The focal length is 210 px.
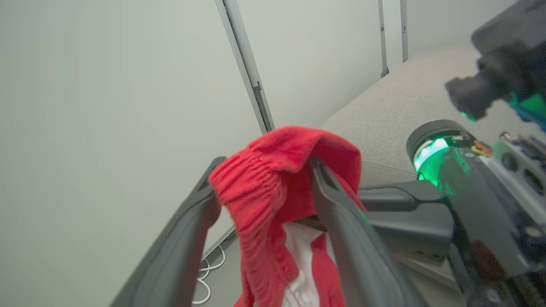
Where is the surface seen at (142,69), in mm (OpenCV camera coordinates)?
(-324, -190, 507)

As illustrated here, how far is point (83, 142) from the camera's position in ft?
1.476

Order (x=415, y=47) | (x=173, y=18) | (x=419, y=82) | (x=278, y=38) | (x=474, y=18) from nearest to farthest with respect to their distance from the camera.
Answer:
(x=173, y=18) → (x=419, y=82) → (x=278, y=38) → (x=474, y=18) → (x=415, y=47)

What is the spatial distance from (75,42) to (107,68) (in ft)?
0.237

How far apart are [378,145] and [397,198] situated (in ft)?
1.268

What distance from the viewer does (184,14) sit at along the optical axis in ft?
1.814

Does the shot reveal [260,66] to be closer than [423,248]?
No

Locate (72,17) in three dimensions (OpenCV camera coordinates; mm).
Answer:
(-415, -265, 402)

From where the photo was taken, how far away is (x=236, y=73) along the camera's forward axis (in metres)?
0.693

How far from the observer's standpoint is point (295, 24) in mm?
839

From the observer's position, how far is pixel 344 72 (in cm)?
114.8

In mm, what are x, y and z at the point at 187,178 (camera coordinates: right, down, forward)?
(-261, 98, 632)

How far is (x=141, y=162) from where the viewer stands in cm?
53.9

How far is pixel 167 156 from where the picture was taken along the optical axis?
58.2 cm

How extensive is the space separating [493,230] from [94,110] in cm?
62.8

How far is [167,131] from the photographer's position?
0.572m

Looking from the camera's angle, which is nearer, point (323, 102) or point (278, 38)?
point (278, 38)

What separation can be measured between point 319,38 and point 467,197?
3.338 ft

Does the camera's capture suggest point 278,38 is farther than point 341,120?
Yes

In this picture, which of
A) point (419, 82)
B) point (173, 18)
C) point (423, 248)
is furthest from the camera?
point (419, 82)

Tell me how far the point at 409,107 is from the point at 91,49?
0.763m

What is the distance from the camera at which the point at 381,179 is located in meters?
0.424

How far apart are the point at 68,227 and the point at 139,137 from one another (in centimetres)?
25.4
